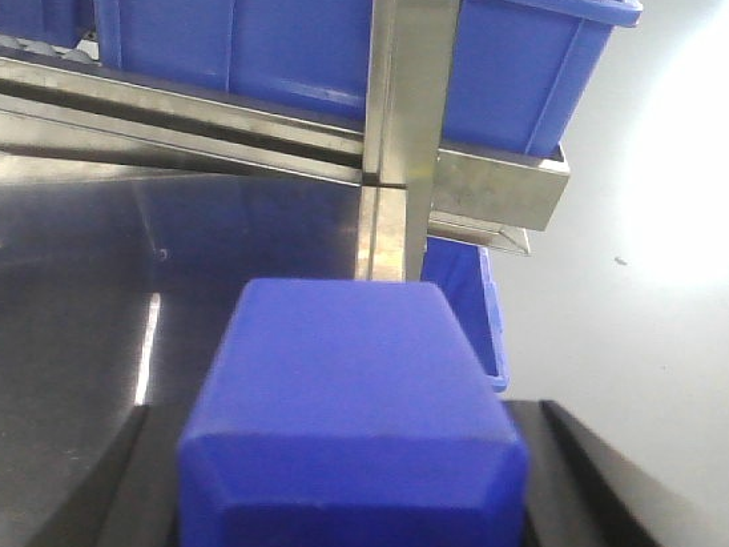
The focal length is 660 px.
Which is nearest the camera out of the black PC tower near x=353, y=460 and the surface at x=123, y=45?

No black PC tower visible.

